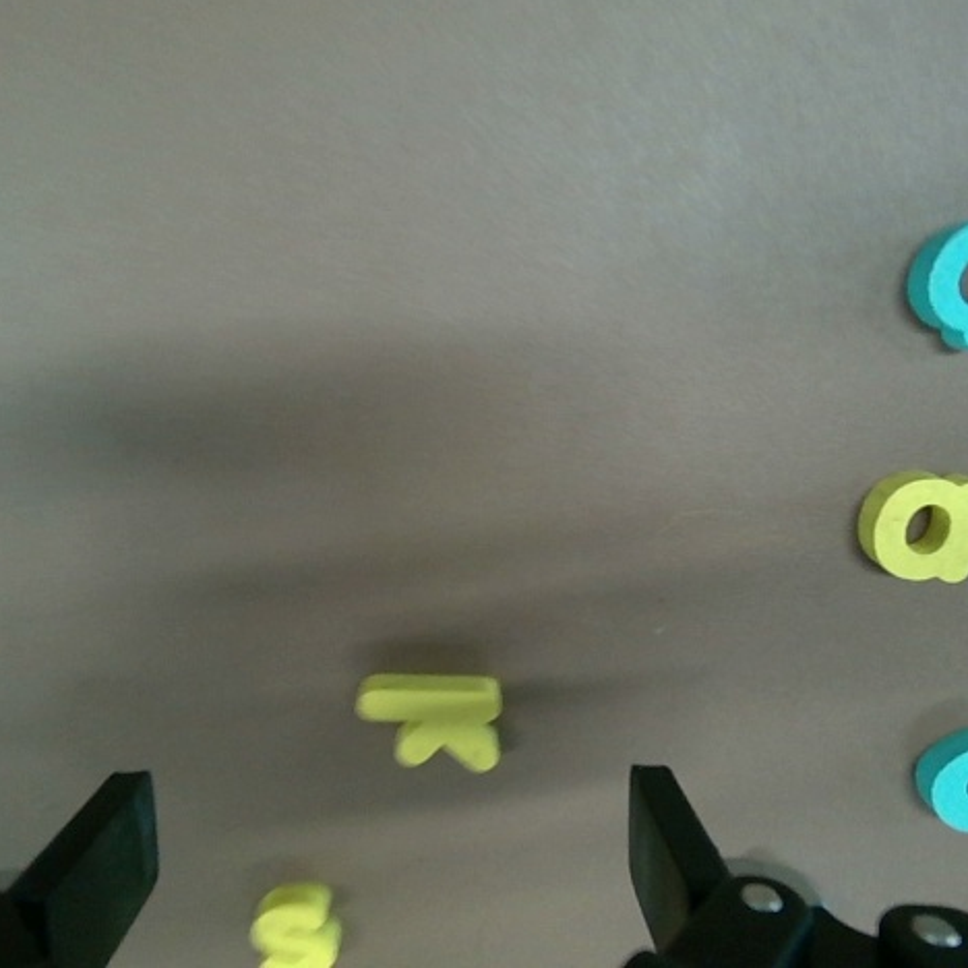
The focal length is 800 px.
Operator: Looking at the gripper, is the yellow a-shaped letter at 923,528 off to its left or its right? Answer in a sentence.
Robot: The side of the gripper that the yellow a-shaped letter at 923,528 is on is the right.
Operator: How far in the gripper's pointing direction does the yellow a-shaped letter at 923,528 lie beyond the fingertips in m? Answer in a sentence.
Robot: Only counting the approach direction, the yellow a-shaped letter at 923,528 is forward of the fingertip plane by 0.028 metres.
Operator: you need to point at the yellow a-shaped letter at 923,528 - up or down in your camera picture? Answer in a sentence.
Robot: In image space, the end effector points at the yellow a-shaped letter at 923,528 after moving up.
